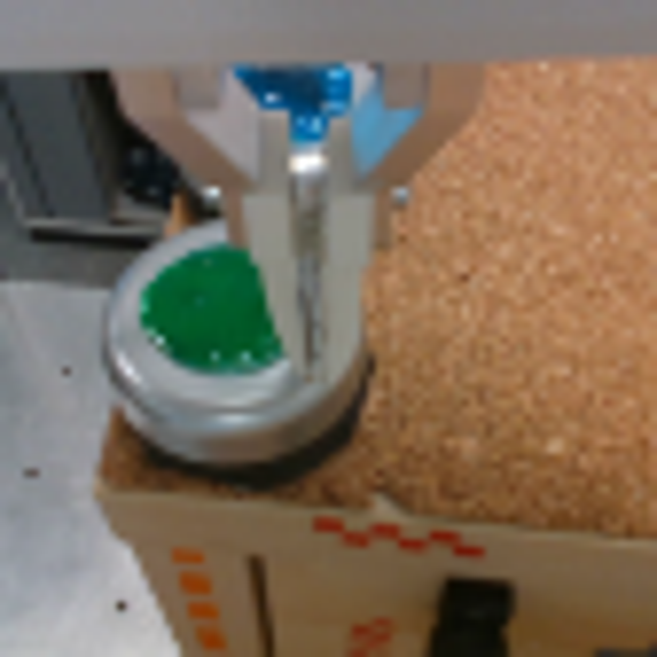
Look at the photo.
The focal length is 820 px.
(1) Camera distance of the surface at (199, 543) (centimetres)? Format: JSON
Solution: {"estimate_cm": 25.4}
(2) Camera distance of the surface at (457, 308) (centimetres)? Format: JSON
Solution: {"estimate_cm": 25.8}
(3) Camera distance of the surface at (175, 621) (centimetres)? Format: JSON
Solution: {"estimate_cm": 32.0}
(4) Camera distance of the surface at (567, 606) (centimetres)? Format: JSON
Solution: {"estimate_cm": 26.6}
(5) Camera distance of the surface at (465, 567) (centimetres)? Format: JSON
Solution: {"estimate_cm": 24.6}
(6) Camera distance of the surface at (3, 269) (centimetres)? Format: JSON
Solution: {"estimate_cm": 199.8}
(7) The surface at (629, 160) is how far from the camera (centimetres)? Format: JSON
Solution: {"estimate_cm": 29.8}
